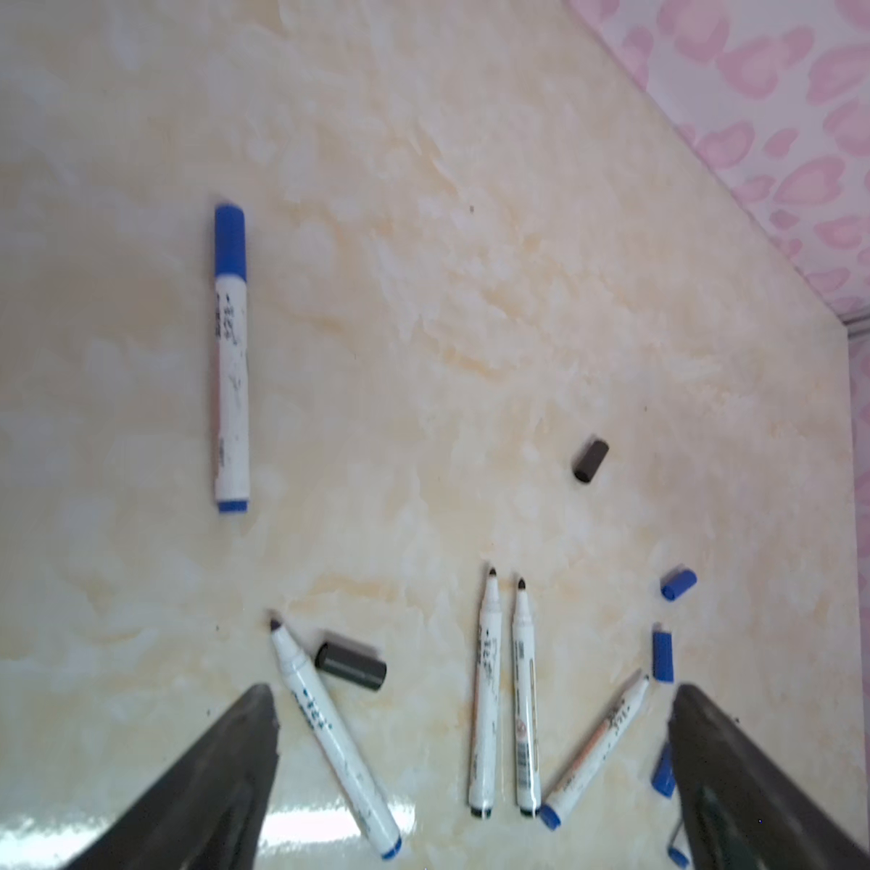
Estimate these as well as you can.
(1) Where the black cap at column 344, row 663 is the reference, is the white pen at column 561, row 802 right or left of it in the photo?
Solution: right
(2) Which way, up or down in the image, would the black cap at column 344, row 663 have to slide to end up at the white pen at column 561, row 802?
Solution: down
